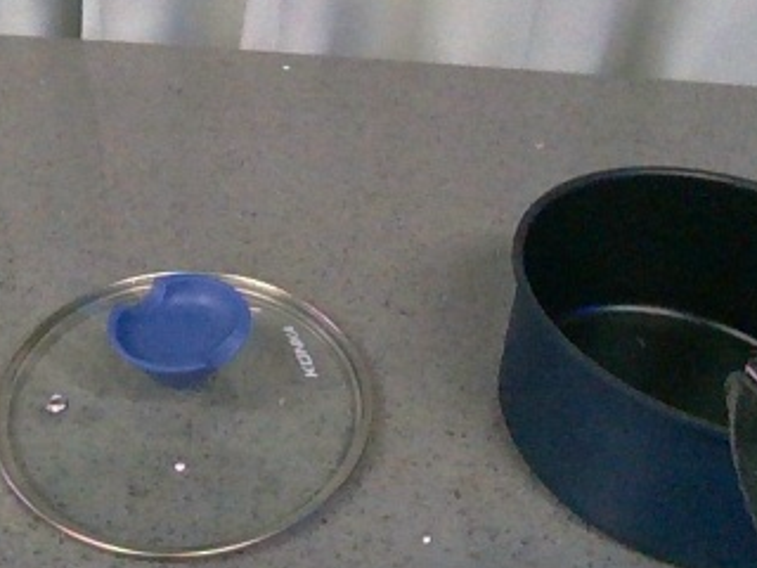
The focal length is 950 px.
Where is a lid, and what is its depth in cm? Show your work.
Position in the image: (180, 415)
Edge pixels: (182, 275), (182, 557)
Apparent size = 557 - 275 = 282 px
Real size ≈ 11.7 cm
Depth = focal length · real size / apparent size = 950 · 11.7 / 282 = 39.4 cm
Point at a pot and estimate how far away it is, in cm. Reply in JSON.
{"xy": [661, 278], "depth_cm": 46.8}
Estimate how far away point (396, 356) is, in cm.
45.6
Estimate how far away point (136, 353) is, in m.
0.39
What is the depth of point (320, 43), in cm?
75.1
